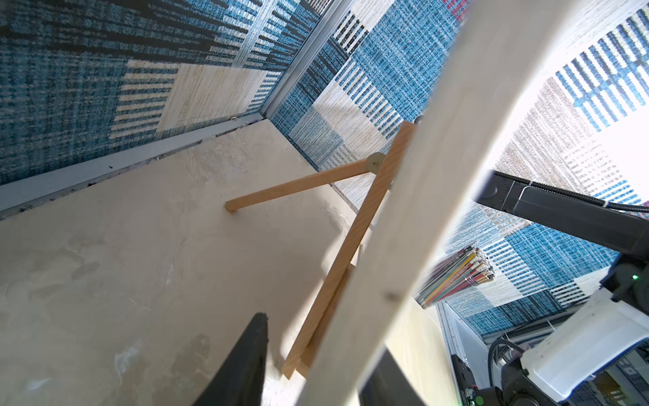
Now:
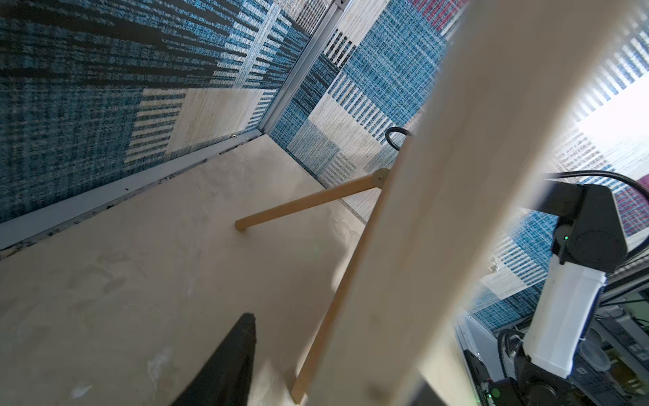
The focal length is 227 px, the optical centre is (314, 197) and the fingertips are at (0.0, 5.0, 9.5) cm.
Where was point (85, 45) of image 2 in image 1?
[54, 3]
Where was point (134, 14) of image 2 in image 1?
out of view
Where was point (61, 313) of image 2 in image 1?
[21, 299]
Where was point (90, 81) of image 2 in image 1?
[62, 45]
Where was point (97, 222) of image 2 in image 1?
[73, 201]
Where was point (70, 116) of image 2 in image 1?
[41, 84]
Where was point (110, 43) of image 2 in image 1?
[85, 3]
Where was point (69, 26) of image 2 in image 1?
out of view
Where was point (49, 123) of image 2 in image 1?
[15, 90]
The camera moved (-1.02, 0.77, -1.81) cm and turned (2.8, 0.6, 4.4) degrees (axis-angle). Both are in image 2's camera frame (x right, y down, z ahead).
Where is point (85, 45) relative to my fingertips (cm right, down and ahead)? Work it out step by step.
In image 1: (54, 3)
Lens distortion: small
Corrected for the turn = (54, 3) rotated by (-2.8, -0.6, -4.4) degrees = (45, 39)
Parallax in x = 45 - 85 = -40 px
Pixels from centre = 45 - 314 = -269 px
Depth = (focal length * move right - pixels from centre * move ahead) / parallax = (227 * (-1.02) - (-269) * (-1.81)) / (-40) = (-231.54 - 486.89) / (-40) = -718.43 / (-40) = 18.0 cm
Right of the camera ~ -18.2 cm
Down from the camera ~ -11.3 cm
From the fingertips = (right, down, depth) - fingertips = (-18.2, -11.3, 18.0) - (0.0, 5.0, 9.5) = (-18.2, -16.3, 8.5) cm
Between the fingers? no
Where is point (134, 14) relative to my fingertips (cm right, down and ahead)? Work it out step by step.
In image 1: out of view, so can't triangulate
Depth by eye ~ 19.2 cm
Right of the camera ~ -15.3 cm
Down from the camera ~ -14.5 cm
From the fingertips = (right, down, depth) - fingertips = (-15.3, -14.5, 19.2) - (0.0, 5.0, 9.5) = (-15.3, -19.5, 9.7) cm
Between the fingers? no
